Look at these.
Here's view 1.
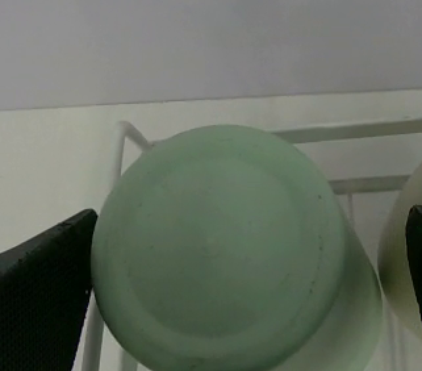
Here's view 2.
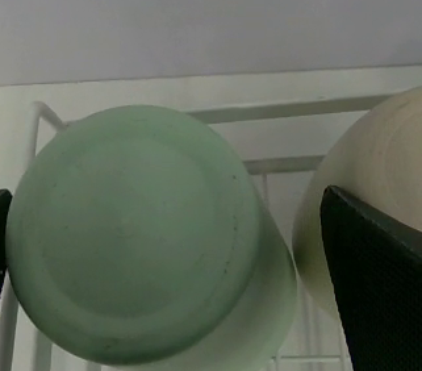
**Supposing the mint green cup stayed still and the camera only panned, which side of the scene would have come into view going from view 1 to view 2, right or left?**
right

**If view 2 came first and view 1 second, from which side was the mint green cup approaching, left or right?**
left

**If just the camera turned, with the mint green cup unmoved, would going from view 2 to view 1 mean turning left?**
yes

